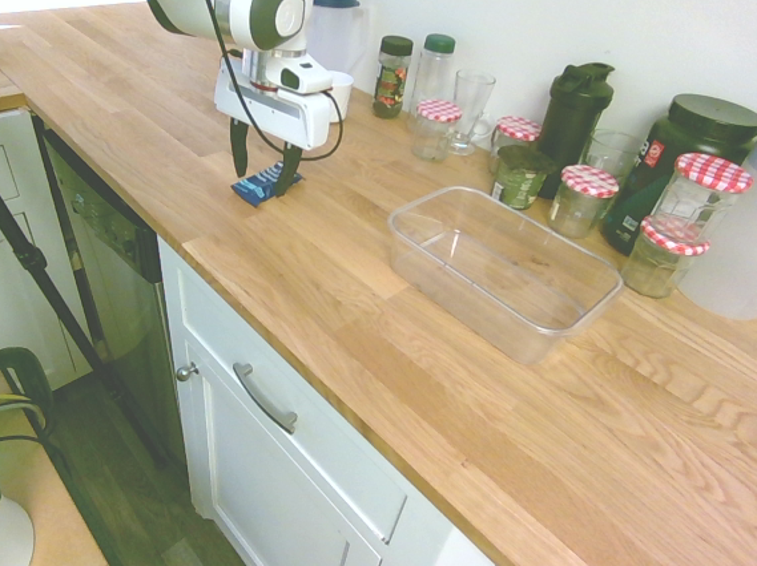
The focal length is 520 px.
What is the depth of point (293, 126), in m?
0.734
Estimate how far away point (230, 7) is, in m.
0.583
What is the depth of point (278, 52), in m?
0.689
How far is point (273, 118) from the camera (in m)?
0.751
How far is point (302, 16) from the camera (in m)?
0.647
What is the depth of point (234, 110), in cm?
79.2
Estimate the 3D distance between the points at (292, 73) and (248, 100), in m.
0.109
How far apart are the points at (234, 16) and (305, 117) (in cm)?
16.7
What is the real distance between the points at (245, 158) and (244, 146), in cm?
2.3
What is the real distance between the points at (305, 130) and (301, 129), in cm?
0.8
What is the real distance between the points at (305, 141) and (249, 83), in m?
0.125
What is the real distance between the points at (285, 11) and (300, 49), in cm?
10.0
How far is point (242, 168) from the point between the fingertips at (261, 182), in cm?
4.1
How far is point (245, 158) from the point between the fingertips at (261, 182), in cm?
4.8
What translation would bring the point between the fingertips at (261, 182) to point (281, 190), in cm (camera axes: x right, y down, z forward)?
3.5, 1.6, -3.2
